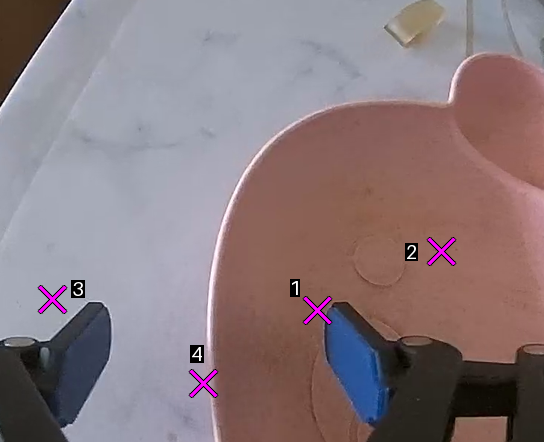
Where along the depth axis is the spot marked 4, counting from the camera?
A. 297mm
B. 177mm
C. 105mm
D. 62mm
B
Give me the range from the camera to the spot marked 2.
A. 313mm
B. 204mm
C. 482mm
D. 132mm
B
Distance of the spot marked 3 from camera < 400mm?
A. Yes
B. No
A
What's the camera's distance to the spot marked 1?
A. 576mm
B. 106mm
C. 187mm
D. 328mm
C
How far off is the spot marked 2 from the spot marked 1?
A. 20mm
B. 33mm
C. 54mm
C
